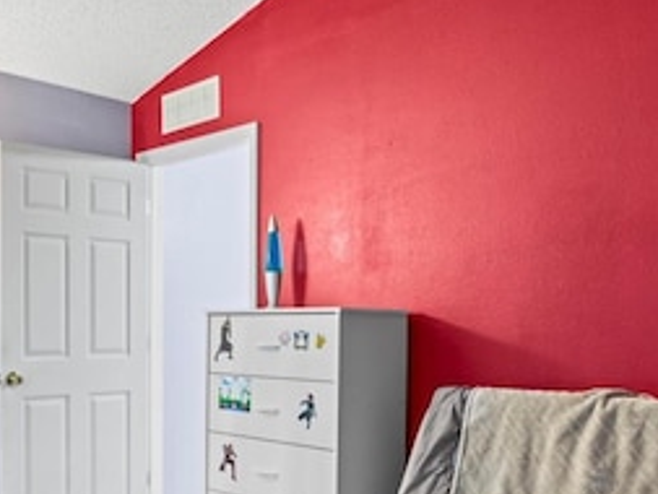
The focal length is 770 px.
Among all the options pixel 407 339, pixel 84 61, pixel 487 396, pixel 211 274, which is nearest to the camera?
pixel 487 396

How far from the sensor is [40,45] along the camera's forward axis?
3.37m

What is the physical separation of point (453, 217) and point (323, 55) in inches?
35.5

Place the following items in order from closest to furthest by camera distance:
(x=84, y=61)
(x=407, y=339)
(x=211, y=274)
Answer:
(x=407, y=339)
(x=84, y=61)
(x=211, y=274)

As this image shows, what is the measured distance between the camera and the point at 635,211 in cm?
233

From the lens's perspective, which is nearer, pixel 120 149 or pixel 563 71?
pixel 563 71

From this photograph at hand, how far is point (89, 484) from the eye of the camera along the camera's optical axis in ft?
11.7

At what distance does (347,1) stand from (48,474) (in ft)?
8.05

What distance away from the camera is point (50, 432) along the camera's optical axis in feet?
11.3

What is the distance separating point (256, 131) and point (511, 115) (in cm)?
117

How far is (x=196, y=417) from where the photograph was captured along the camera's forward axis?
4327 millimetres

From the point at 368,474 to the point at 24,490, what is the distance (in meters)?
1.75

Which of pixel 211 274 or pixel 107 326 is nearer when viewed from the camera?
pixel 107 326

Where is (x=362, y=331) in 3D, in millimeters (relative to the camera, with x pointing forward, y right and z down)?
(2556, 102, 287)

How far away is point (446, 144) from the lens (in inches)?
108

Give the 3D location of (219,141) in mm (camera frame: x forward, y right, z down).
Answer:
(3552, -518, -475)

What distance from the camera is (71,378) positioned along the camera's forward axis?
3.53m

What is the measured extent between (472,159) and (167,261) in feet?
6.82

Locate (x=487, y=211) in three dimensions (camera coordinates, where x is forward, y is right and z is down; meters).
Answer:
(2.63, 0.51, -0.11)

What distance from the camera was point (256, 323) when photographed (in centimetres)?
274

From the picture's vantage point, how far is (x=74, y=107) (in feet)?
12.4

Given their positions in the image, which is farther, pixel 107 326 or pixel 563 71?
pixel 107 326

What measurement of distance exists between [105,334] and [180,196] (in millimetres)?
1006
